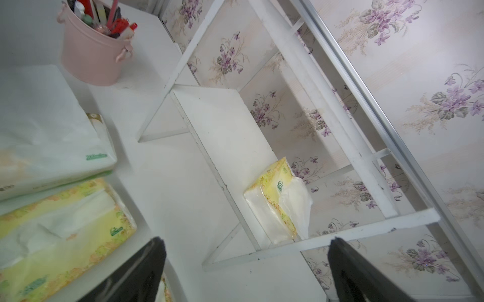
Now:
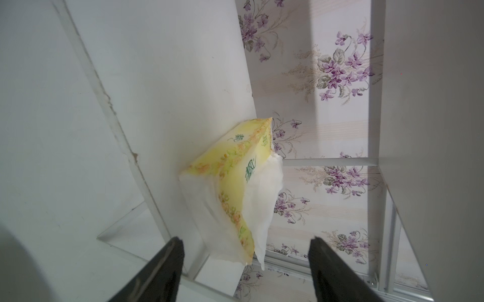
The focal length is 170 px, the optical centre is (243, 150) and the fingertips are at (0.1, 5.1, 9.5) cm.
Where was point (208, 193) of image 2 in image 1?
[259, 196]
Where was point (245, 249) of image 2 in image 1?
[288, 227]
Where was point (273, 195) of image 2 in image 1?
[302, 201]
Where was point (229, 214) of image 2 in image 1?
[272, 204]
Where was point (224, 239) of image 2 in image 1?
[275, 223]
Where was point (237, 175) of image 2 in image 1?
[272, 186]
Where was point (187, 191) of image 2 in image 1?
[249, 200]
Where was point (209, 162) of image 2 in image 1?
[256, 183]
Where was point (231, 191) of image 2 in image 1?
[270, 193]
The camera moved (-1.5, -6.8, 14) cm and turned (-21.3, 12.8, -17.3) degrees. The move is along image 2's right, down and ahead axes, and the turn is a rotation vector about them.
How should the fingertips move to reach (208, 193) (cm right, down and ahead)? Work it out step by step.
Same point in image 1: (259, 196)
Lens distortion: small
With the camera's turn undone = (259, 196) rotated by (21.3, -12.8, 17.3) degrees = (216, 129)
Shift in y = 129 - 193 = -64 px
Pixels from centre = 129 - 150 = -21 px
Depth = (focal length * move down - pixels from centre * move ahead) / shift = (170 * (-6.8) - (-21) * 14) / (-64) = (-1156 - (-294)) / (-64) = -862 / (-64) = 13.5 cm
Right of the camera: about -2.8 cm
Down from the camera: about 3.2 cm
From the fingertips = (right, down, depth) - fingertips = (-2.8, 3.2, 13.5) - (0.1, 5.1, 9.5) = (-2.9, -1.9, 4.0) cm
Would closing now pinch that exact spot? no
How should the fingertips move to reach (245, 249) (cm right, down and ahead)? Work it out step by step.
Same point in image 1: (288, 227)
Lens distortion: small
With the camera's turn undone = (288, 227) rotated by (21.3, -12.8, 17.3) degrees = (234, 162)
Shift in y = 162 - 249 = -87 px
Pixels from centre = 162 - 150 = 12 px
Depth = (focal length * move down - pixels from centre * move ahead) / shift = (170 * (-6.8) - 12 * 14) / (-87) = (-1156 - 168) / (-87) = -1324 / (-87) = 15.2 cm
Right of the camera: about 0.2 cm
Down from the camera: about 8.3 cm
From the fingertips = (right, down, depth) - fingertips = (0.2, 8.3, 15.2) - (0.1, 5.1, 9.5) = (0.1, 3.2, 5.7) cm
Would closing now pinch that exact spot? no
